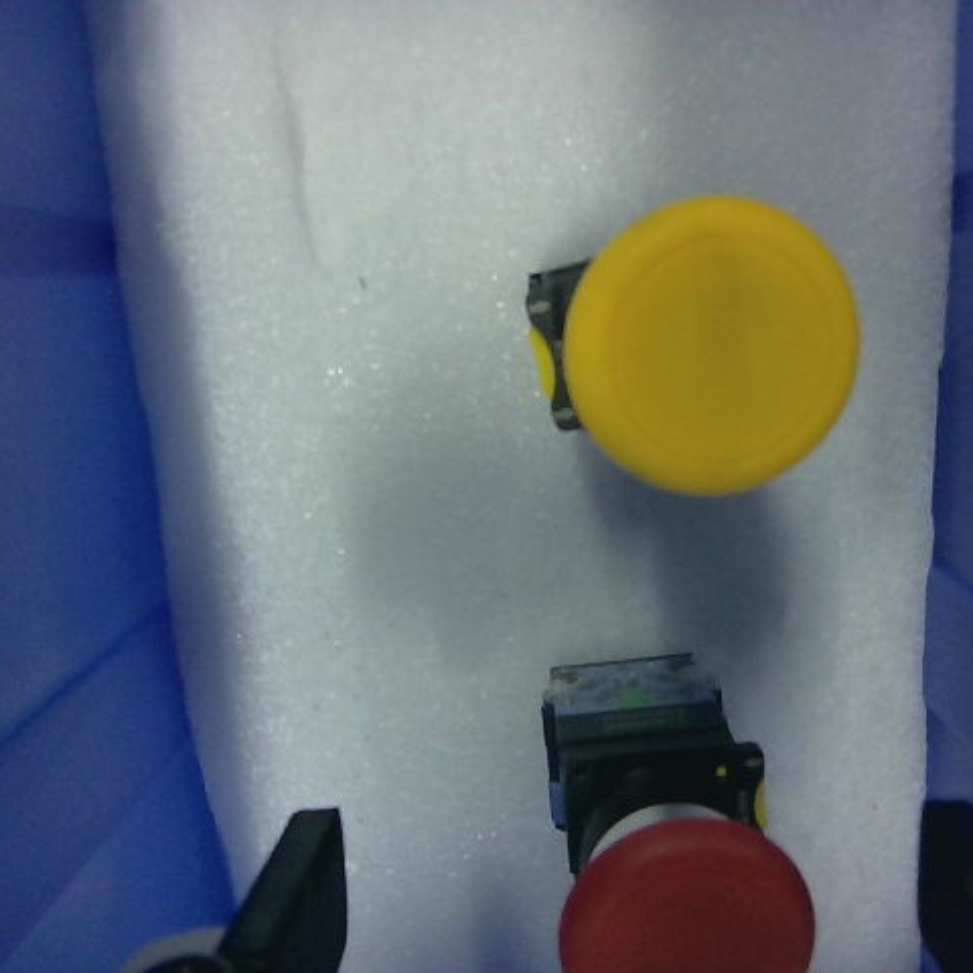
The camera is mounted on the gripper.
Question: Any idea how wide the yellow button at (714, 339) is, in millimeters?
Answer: Something like 38 mm.

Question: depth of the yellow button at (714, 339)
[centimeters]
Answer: 12 cm, roughly.

